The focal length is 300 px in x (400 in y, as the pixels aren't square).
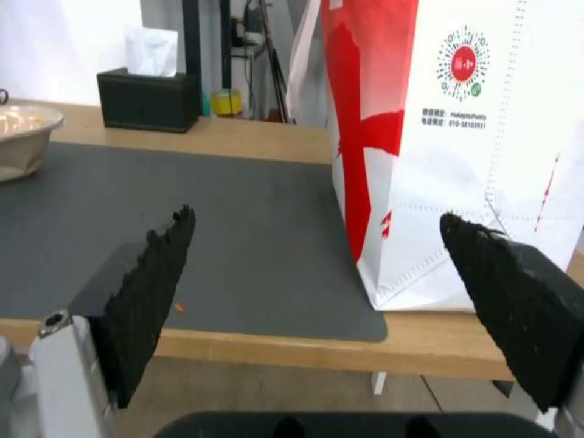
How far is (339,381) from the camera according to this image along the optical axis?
4.117 feet

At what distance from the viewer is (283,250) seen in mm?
415

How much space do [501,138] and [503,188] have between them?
3.7 cm

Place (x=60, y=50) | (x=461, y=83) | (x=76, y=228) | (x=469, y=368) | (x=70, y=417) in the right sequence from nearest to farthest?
(x=70, y=417) < (x=461, y=83) < (x=469, y=368) < (x=76, y=228) < (x=60, y=50)

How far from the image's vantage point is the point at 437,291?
0.30m

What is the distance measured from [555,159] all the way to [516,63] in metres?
0.08

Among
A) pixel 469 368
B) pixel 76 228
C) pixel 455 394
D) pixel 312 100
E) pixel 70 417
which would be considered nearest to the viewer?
pixel 70 417

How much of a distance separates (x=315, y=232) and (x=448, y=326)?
205 mm

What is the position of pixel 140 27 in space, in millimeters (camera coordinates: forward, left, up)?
(775, 410, 393)

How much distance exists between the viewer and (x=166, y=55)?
72.3 centimetres

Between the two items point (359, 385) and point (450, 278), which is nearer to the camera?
point (450, 278)

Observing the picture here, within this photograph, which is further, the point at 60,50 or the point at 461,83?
the point at 60,50

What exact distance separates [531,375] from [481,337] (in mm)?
284

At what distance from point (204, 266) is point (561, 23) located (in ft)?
1.25

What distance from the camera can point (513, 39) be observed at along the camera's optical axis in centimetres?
22.4

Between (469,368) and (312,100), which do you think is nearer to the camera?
(469,368)

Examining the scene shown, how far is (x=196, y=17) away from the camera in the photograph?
2.873 feet

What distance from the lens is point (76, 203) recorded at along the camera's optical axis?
444 mm

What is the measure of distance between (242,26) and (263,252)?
2.04m

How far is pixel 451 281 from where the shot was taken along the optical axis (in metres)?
0.30

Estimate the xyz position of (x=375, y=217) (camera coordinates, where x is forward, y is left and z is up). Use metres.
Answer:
(0.285, -0.078, 0.004)

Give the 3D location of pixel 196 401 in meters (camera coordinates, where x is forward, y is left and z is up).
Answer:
(1.134, 0.377, -0.519)

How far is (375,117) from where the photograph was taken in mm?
260
